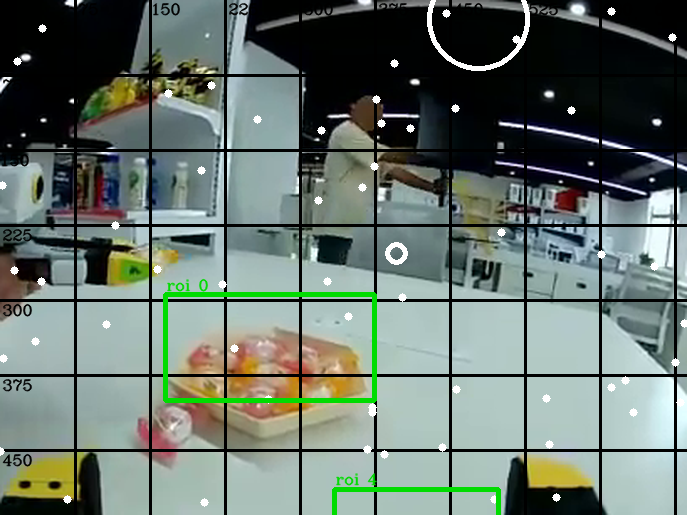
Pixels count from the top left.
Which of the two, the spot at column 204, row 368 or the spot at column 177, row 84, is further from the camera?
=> the spot at column 177, row 84
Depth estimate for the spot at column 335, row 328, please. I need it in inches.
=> 23.5 in
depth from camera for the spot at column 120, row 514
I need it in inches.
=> 6.0 in
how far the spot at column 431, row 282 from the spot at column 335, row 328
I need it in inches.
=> 22.5 in
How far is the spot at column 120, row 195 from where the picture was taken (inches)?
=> 43.8 in
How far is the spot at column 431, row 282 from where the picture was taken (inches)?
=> 42.9 in
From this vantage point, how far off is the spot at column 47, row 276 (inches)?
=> 8.3 in
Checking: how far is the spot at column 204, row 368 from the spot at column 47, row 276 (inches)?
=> 7.3 in
